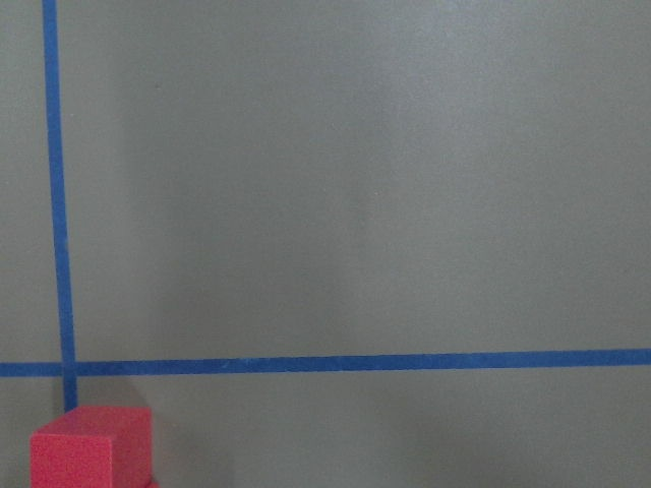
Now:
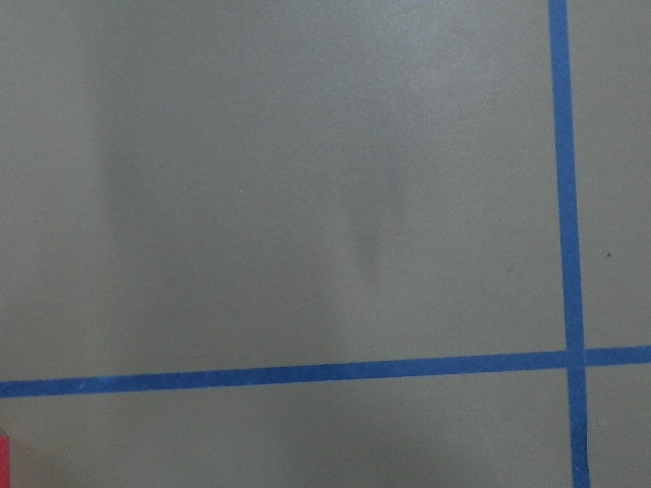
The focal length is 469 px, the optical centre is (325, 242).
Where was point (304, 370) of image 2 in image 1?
[430, 358]
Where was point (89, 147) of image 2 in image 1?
[237, 151]
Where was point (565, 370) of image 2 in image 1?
out of view
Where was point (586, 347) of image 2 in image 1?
out of view
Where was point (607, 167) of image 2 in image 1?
out of view
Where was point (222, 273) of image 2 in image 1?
[355, 267]
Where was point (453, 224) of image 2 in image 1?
[574, 225]
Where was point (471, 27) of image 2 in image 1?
[595, 43]
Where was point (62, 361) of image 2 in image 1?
[207, 343]
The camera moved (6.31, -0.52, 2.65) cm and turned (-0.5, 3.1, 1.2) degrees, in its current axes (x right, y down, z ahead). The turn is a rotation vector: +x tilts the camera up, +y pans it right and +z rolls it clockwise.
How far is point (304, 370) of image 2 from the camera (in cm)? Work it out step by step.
In image 1: (430, 358)
Lens distortion: small
Corrected for the turn = (430, 358) rotated by (0.5, -3.1, -1.2) degrees = (406, 351)
Shift in x = 406 − 304 = 102 px
Pixels from centre = 406 − 325 = 81 px
Depth = (focal length × move right − pixels from centre × move ahead) ÷ shift = (469 × 6.31 − 81 × 2.65) ÷ 102 = (2959.39 − 214.65) ÷ 102 = 2744.74 ÷ 102 = 26.9 cm
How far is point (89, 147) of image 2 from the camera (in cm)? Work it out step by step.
In image 1: (237, 151)
Lens distortion: small
Corrected for the turn = (237, 151) rotated by (0.5, -3.1, -1.2) degrees = (208, 148)
Shift in x = 208 − 89 = 119 px
Pixels from centre = 208 − 325 = -117 px
Depth = (focal length × move right − pixels from centre × move ahead) ÷ shift = (469 × 6.31 − (-117) × 2.65) ÷ 119 = (2959.39 − (-310.05)) ÷ 119 = 3269.44 ÷ 119 = 27.5 cm
